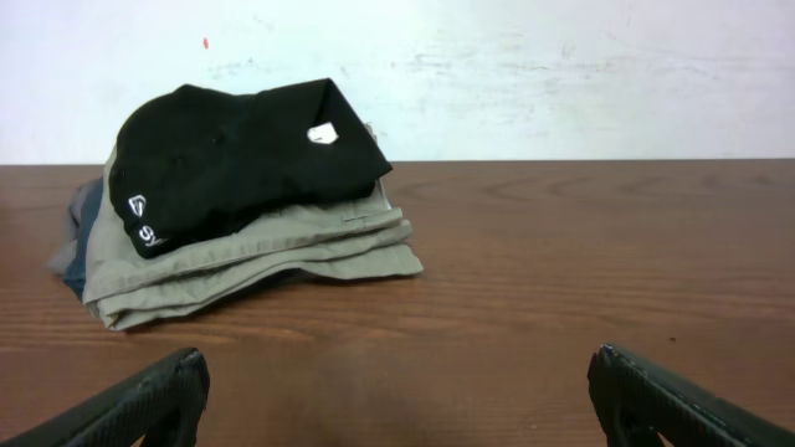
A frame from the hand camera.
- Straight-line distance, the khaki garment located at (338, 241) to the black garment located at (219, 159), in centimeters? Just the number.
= 12.1
